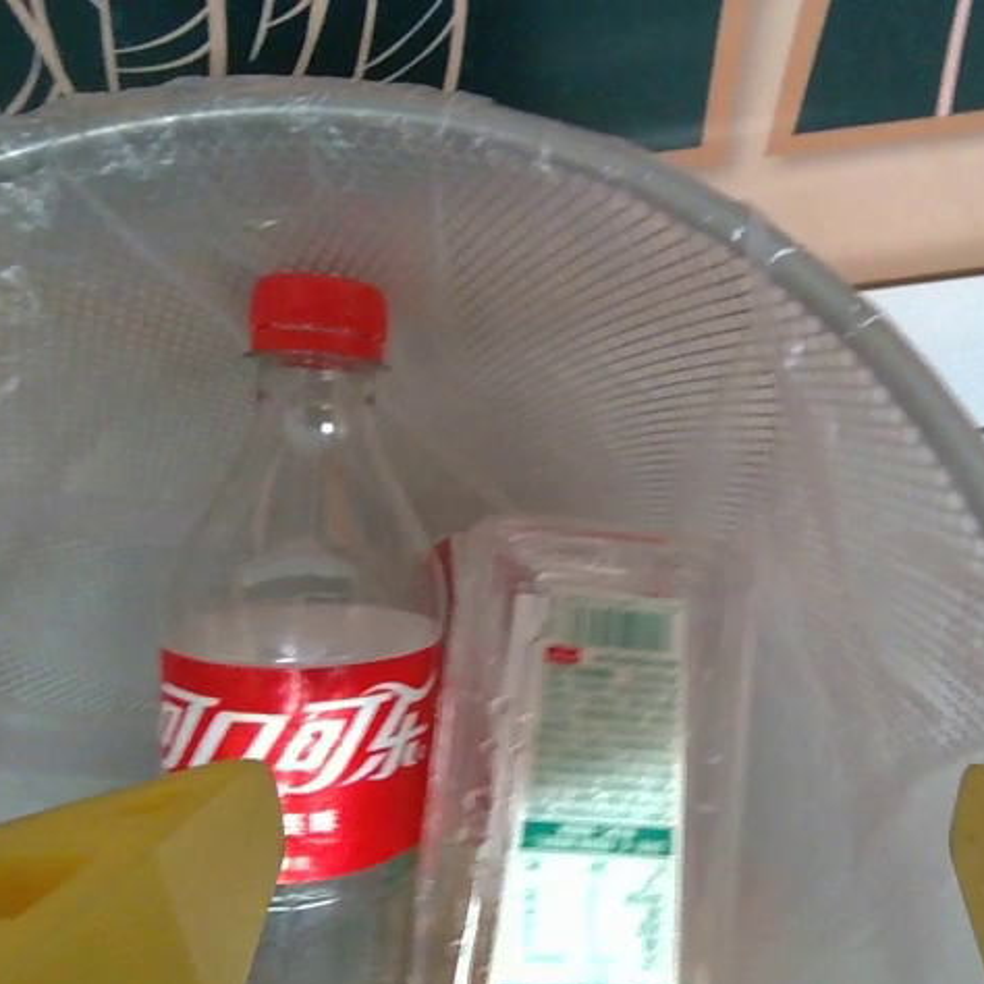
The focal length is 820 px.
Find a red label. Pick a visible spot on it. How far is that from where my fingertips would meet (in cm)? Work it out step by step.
Where the fingertips would meet: at (616, 801), depth ≈ 9.4 cm
Red label: at (343, 735), depth ≈ 16.6 cm
Ahead = object depth - fingertip depth = 16.6 - 9.4 = 7.2 cm
Right of the fingertips ≈ -5.4 cm
Down from the fingertips ≈ 1.3 cm
Straight-line distance = √(ahead² + right² + down²) = √(7.2² + (-5.4)² + 1.3²) = 9.1 cm
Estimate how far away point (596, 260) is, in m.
0.162
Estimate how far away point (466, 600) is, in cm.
20.3
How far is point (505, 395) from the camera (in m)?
0.194
